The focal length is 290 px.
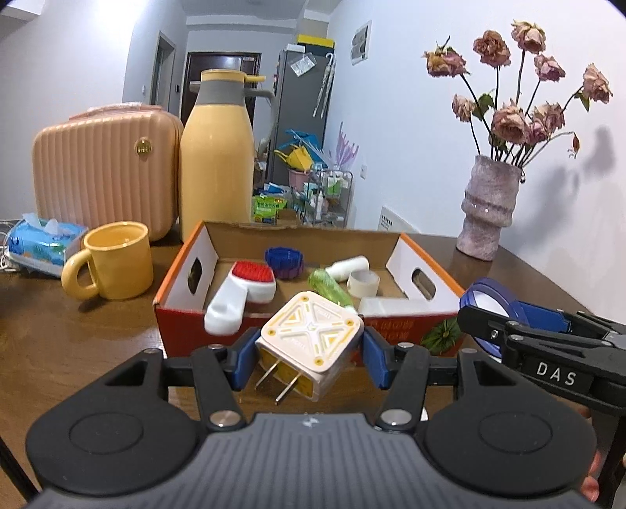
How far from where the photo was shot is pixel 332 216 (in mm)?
2200

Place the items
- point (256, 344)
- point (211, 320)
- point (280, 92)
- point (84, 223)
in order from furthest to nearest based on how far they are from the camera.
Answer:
point (280, 92)
point (84, 223)
point (211, 320)
point (256, 344)

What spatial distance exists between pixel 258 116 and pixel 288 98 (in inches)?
60.41

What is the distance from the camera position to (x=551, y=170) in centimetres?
56.0

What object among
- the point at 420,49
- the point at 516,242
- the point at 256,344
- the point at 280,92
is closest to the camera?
the point at 256,344

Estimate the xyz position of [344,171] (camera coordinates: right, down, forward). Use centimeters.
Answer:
(23.4, -65.7, 207.3)

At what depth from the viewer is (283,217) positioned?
2.27 metres

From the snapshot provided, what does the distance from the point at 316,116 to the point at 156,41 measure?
2.09 m

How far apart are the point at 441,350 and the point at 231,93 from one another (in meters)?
0.48

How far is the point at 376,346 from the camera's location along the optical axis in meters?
0.12

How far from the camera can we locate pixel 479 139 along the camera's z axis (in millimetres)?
858

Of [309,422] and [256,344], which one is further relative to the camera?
[256,344]

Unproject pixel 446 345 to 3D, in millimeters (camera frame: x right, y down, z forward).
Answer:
(151, 94, 294)

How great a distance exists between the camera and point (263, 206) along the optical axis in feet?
8.95

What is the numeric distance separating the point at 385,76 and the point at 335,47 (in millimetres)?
1469

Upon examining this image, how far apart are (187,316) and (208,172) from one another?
0.29 metres

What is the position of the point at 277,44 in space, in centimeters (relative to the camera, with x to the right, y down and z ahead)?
(-52.2, -330.0, 354.3)

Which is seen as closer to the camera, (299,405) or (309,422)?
(309,422)

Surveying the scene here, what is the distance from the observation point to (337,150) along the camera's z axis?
245.4 cm

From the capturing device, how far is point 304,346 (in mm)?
126

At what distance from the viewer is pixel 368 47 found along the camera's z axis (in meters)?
1.69

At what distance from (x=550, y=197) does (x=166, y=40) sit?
12.963 ft

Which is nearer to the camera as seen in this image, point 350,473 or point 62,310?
point 350,473
